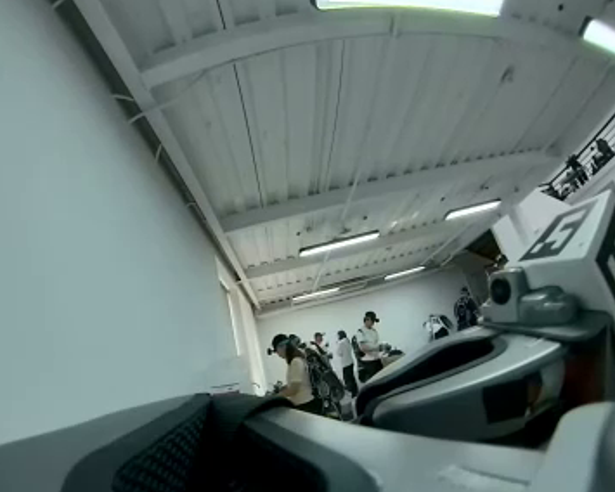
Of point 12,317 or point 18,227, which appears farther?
point 18,227

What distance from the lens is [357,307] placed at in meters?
5.335

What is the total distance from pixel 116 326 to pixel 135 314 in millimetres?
162

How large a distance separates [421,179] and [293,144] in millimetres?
1857

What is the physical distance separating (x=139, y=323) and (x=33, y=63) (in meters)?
1.084

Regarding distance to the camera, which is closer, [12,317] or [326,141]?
[12,317]

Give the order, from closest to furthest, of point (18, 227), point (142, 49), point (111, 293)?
1. point (18, 227)
2. point (111, 293)
3. point (142, 49)

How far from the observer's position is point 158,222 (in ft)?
4.596

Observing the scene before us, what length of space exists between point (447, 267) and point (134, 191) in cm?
640.2

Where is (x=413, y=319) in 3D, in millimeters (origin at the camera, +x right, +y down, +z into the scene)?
(2218, 1449, 5421)

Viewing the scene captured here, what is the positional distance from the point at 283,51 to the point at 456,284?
19.476ft

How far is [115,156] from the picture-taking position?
1006 millimetres

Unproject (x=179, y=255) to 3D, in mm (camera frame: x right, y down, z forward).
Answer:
(-875, 56, 1655)

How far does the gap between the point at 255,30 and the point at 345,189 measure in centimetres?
214.4

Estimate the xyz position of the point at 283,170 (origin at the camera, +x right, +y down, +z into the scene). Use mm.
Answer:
(-217, -748, 2591)

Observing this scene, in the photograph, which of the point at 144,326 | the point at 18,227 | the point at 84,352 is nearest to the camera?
the point at 18,227

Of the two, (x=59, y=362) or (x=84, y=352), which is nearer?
(x=59, y=362)

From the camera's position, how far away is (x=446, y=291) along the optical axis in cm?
580.0

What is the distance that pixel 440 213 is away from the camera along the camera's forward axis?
479.7 centimetres

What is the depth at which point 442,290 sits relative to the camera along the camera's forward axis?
580.2 cm

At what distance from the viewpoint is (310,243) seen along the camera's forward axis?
4307mm

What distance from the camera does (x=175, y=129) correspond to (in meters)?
1.705

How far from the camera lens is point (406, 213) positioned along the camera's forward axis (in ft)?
14.294
